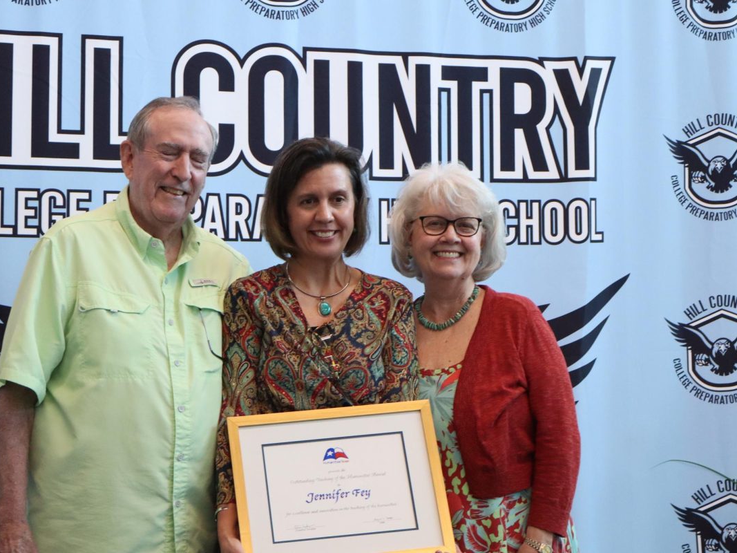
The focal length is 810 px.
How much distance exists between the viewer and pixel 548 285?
10.1 ft

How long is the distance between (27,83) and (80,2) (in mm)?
334

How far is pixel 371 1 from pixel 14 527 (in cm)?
213

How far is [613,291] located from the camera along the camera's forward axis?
3.14 meters

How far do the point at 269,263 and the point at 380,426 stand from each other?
119 cm

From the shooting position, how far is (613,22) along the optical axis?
3.21 meters

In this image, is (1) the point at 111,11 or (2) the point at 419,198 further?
(1) the point at 111,11

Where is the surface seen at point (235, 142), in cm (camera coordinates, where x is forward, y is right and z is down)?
(287, -47, -47)

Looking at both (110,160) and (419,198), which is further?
(110,160)

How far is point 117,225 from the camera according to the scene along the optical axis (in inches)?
77.8

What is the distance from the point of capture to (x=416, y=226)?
205 cm

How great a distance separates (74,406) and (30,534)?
0.29m

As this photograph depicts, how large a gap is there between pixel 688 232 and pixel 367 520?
2.03 m

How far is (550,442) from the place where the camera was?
1.91m

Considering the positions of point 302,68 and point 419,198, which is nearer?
point 419,198

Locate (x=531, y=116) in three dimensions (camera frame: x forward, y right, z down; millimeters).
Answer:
(3123, 623, -611)

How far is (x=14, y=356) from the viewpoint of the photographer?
177cm

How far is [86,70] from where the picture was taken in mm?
2776

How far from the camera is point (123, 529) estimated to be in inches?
71.6

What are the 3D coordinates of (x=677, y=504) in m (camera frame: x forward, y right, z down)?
(3.18, 1.20, 0.88)

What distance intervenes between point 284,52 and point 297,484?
1.70 m
